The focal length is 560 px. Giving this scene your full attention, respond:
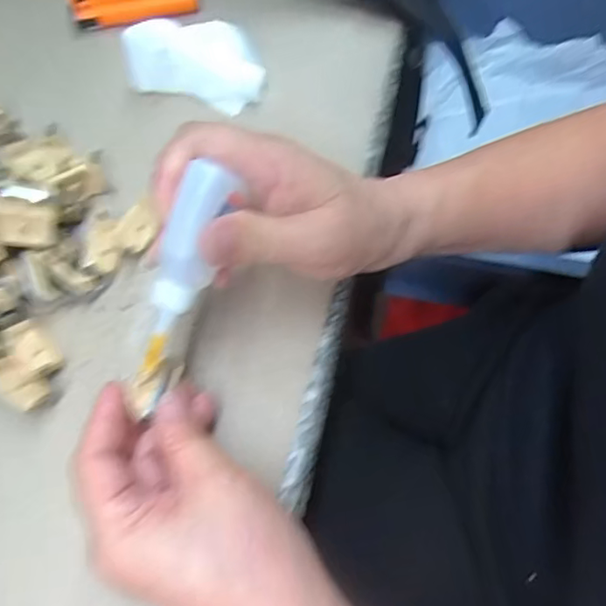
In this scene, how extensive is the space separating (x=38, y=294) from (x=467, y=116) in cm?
55.9

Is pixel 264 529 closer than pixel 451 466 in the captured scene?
Yes

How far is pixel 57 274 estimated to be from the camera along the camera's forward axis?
1.011ft

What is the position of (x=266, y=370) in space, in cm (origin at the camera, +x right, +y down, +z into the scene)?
(-1.9, 3.7, 29.7)

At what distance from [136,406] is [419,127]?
346 millimetres

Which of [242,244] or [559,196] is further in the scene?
[559,196]

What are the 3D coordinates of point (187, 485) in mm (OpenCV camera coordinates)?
(-45, 73, 218)

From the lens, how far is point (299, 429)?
0.923 ft

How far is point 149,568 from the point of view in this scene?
19.9 centimetres

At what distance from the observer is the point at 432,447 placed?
14.70 inches

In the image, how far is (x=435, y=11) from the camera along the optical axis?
419 mm

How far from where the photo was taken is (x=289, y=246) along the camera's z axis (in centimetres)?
24.7

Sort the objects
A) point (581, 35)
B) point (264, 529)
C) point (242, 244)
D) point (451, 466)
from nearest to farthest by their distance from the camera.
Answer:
point (264, 529) < point (242, 244) < point (451, 466) < point (581, 35)

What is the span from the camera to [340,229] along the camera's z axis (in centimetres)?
25.0

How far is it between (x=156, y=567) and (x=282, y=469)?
0.087m

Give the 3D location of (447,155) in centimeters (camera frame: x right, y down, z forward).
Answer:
(18.5, -18.2, 72.6)

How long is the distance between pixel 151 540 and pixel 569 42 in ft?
2.470

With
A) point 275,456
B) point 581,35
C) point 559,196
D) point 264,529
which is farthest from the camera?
point 581,35

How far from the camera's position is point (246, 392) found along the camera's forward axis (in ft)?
0.961

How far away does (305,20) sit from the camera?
397 mm

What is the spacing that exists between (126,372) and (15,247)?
8.7cm

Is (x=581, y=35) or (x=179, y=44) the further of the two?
(x=581, y=35)
